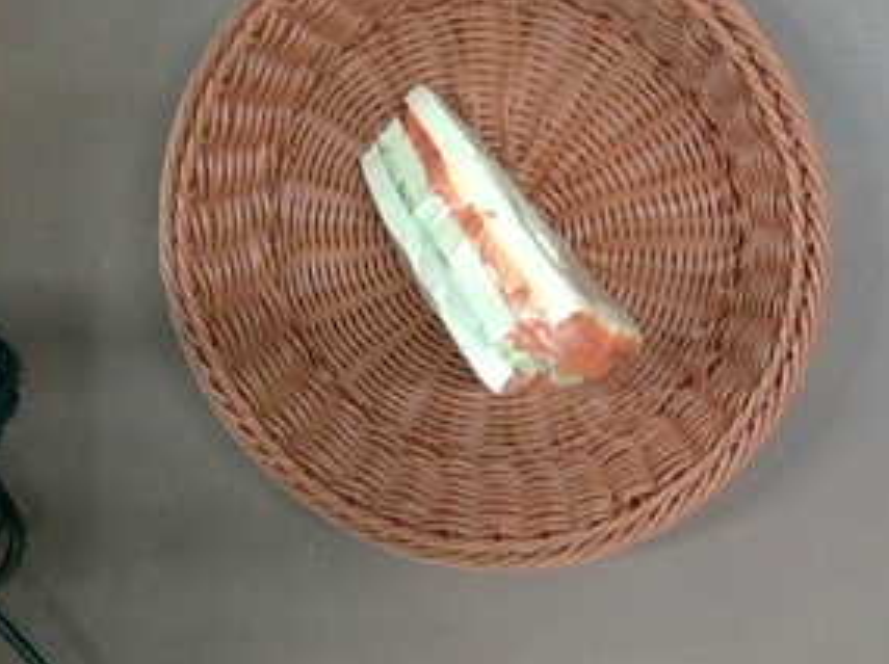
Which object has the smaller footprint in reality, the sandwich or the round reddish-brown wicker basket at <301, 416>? sandwich
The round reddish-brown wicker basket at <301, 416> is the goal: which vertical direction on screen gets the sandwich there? down
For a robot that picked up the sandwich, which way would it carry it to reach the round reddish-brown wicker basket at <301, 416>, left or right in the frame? left
